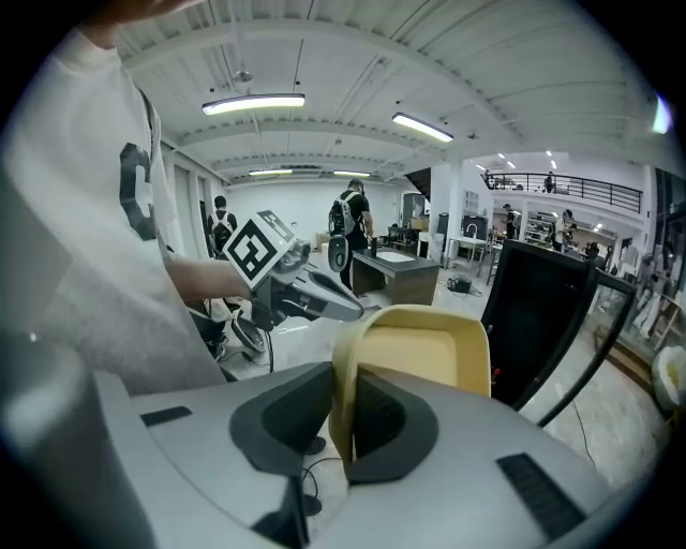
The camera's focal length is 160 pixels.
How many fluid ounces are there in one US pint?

There are 16 US fluid ounces in one US pint.

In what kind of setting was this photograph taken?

A large indoor workspace

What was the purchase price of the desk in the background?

The photograph does not show this.

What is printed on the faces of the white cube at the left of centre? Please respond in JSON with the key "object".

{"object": "black-and-white square marker"}

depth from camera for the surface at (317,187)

It's about 4.75 m away.

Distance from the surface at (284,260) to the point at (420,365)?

It comes to 0.19 m.

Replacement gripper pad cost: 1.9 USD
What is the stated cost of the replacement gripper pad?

1.9 USD

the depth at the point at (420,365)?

Roughly 0.14 m from the viewpoint.

